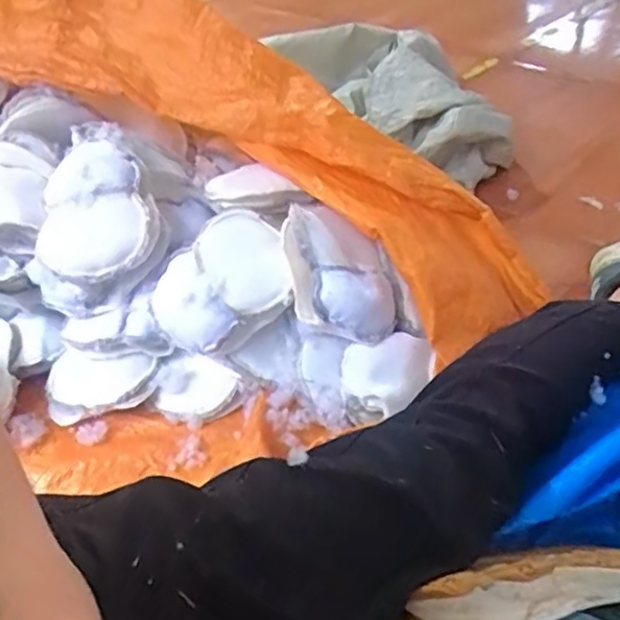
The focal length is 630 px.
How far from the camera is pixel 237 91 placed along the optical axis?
816 millimetres

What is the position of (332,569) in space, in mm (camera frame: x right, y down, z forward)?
(16, 190, 464)

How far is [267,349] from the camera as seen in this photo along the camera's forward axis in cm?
79.2

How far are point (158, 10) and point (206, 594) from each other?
0.728 meters

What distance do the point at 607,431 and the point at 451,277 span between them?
0.798 feet

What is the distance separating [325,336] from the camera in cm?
76.9

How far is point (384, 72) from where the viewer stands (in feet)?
4.042

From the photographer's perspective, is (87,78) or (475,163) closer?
(87,78)

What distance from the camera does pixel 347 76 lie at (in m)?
1.418

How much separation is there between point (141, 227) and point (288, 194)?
19.3cm

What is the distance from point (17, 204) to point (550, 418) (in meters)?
0.750

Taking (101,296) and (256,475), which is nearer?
(256,475)

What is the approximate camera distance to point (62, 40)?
86.4 centimetres

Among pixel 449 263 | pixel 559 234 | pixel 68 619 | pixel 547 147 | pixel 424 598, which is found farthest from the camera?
pixel 547 147

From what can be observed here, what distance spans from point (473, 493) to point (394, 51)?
0.977m

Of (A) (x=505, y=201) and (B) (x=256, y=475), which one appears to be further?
(A) (x=505, y=201)

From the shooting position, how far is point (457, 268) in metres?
0.773

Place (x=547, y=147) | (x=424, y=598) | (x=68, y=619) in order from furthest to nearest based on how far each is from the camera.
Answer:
(x=547, y=147), (x=424, y=598), (x=68, y=619)

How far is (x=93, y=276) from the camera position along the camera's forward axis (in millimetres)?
749

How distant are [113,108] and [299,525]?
0.629 m

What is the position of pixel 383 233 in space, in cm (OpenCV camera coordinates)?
(8.6, -9.0, 73.9)

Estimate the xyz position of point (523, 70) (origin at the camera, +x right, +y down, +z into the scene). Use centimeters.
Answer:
(57.5, -64.5, 170.3)

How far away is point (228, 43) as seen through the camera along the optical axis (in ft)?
2.730
